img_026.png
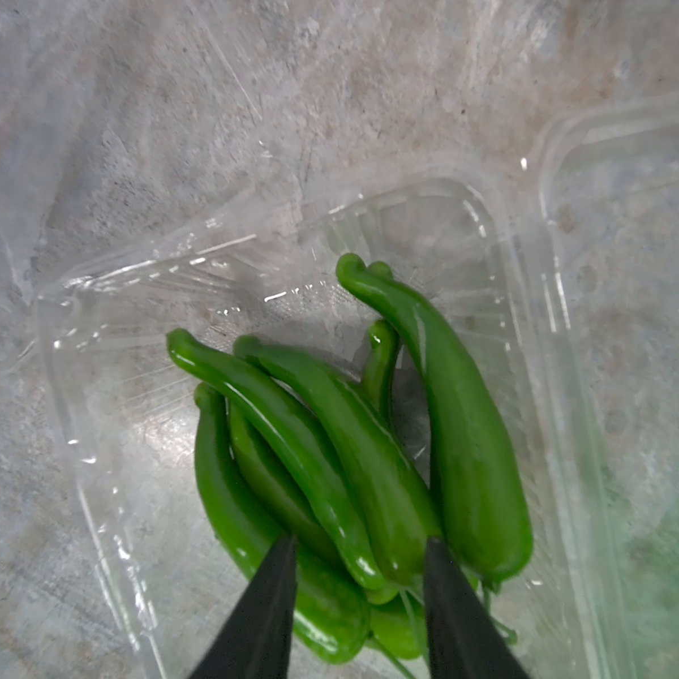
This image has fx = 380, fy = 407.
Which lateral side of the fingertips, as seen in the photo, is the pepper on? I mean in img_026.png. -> right
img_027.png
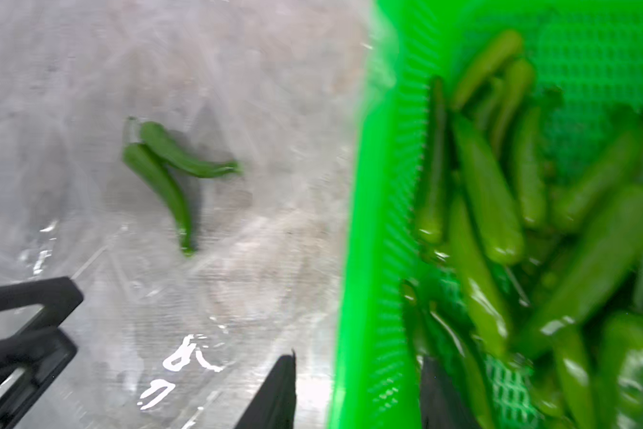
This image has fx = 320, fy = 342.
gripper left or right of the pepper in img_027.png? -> left
